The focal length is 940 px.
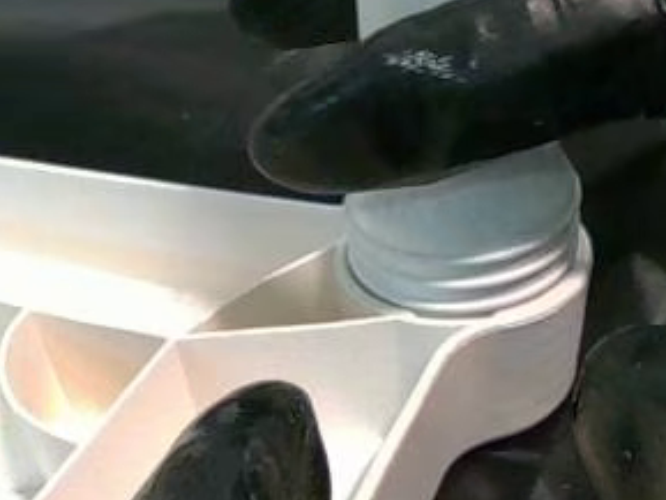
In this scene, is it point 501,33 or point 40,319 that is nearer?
point 501,33

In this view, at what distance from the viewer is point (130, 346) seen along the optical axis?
20.1 centimetres

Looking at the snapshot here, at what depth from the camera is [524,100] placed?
0.151 meters

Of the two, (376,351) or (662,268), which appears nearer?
(376,351)

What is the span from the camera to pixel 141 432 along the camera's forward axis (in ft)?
0.578

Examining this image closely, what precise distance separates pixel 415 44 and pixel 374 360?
6.3cm

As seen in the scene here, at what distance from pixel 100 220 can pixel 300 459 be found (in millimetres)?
164

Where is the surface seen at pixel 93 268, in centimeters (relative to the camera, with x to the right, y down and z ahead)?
(-6.1, 0.5, 24.2)

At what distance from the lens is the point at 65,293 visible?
0.232m

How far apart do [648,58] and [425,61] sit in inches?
1.40

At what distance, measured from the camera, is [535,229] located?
0.595 feet

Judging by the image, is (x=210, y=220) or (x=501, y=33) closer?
(x=501, y=33)

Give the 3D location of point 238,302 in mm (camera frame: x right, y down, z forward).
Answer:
(-19, 11, 194)

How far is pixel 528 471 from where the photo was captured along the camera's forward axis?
7.68 inches

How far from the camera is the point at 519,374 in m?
0.192

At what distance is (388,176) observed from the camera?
0.162m

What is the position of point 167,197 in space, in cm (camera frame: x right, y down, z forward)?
(-4.0, -1.3, 22.8)

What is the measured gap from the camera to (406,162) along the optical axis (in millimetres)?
158

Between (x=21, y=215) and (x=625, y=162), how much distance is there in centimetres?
16.9

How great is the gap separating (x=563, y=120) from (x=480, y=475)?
0.264ft

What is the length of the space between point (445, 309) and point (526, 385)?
0.027 meters
